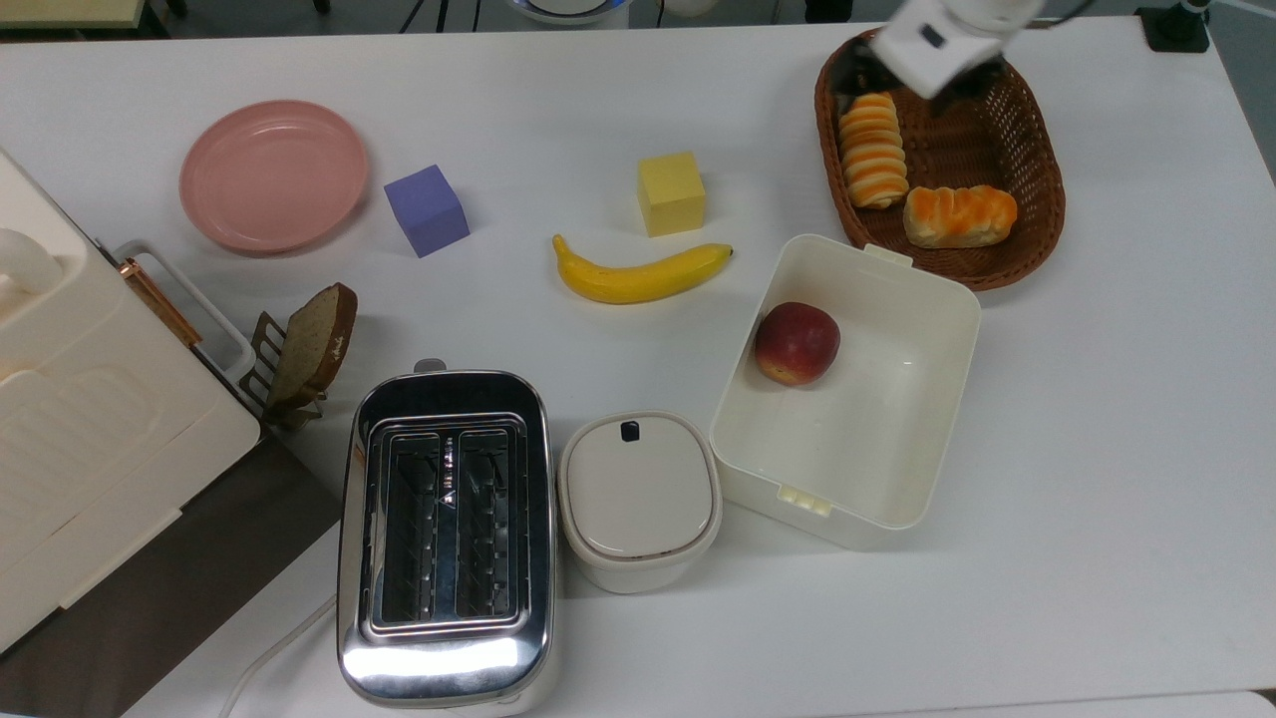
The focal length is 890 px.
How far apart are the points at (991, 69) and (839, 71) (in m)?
0.134
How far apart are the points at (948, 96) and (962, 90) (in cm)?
2.5
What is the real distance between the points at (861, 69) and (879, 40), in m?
0.104
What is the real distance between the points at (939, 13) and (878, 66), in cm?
14.9
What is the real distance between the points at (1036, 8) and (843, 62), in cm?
18.6
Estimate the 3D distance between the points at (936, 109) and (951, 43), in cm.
20.8
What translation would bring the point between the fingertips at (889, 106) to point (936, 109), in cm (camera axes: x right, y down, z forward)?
4.4, 0.6, -1.0
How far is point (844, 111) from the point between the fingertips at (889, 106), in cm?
5.0
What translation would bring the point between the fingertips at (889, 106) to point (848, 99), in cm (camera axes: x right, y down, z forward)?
-4.8, 0.1, -2.8
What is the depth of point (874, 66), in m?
0.829
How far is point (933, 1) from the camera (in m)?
0.685
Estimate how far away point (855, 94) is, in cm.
84.4
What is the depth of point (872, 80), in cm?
82.7
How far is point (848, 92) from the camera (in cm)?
84.7
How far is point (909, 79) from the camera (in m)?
0.697
